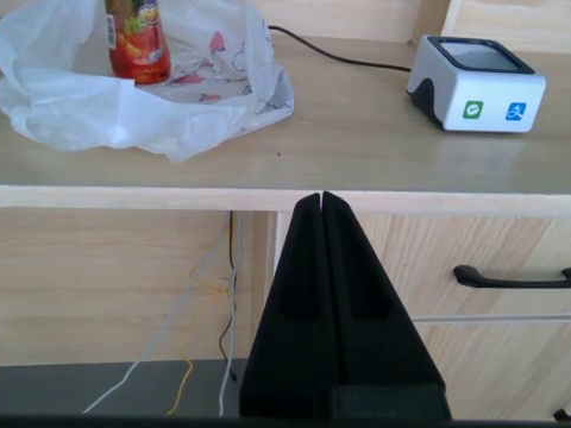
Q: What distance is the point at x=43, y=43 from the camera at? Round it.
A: 34 centimeters
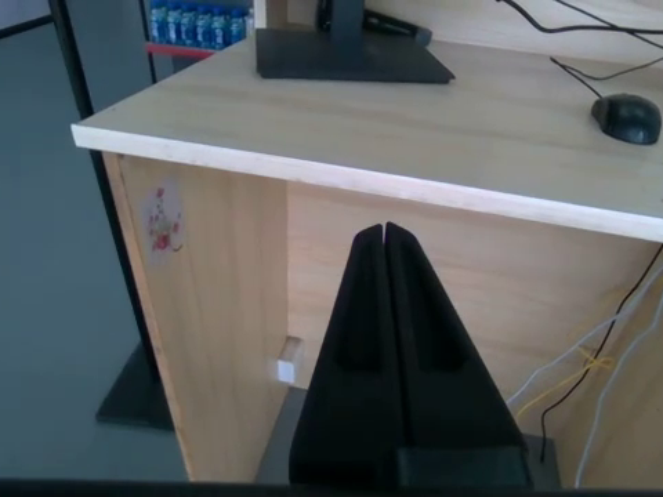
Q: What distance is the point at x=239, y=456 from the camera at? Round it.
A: 87 centimeters
